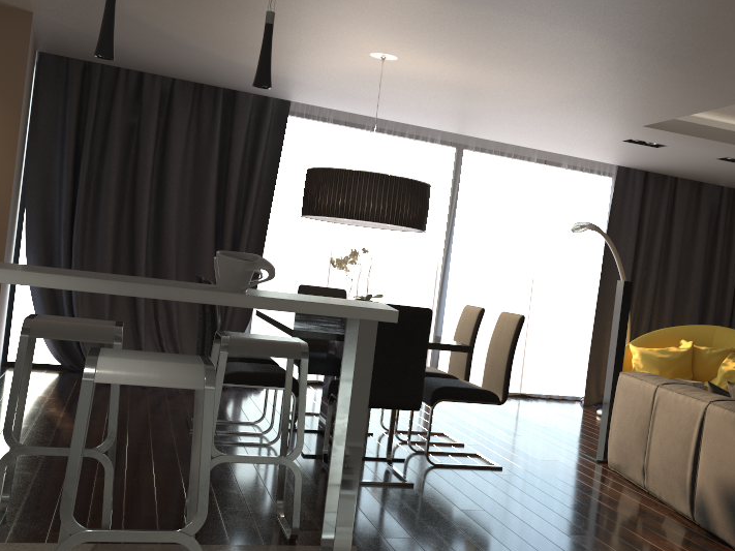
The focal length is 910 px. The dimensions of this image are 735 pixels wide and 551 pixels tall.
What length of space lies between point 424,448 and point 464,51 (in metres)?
2.57

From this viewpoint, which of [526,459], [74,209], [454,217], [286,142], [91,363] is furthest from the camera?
[454,217]

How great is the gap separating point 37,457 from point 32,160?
3.55 metres

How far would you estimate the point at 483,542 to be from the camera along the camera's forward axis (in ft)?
12.9

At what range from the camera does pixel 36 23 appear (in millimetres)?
6387

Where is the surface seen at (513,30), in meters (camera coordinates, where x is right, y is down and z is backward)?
(0.78, -1.32, -4.85)

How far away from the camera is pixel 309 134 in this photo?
8.52 metres

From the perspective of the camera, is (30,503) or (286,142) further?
(286,142)

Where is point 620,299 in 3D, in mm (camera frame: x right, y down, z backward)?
(1769, 166, -6212)

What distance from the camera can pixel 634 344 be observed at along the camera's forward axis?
8.20 metres

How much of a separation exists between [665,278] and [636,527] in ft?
18.3

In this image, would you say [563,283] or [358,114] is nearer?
[358,114]

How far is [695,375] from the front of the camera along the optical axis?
773cm

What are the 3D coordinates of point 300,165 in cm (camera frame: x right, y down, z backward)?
(-61, -101, -854)

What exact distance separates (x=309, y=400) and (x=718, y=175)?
4.62 metres

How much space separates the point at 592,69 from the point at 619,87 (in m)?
0.43

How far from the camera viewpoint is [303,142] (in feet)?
28.0

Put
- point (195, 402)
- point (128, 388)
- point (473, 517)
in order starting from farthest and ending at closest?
point (128, 388) → point (473, 517) → point (195, 402)

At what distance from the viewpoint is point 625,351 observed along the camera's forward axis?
320 inches

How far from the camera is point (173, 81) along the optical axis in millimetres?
7977

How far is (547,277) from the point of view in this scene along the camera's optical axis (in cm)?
937

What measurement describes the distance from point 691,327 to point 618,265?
89 cm

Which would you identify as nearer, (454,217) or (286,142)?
(286,142)
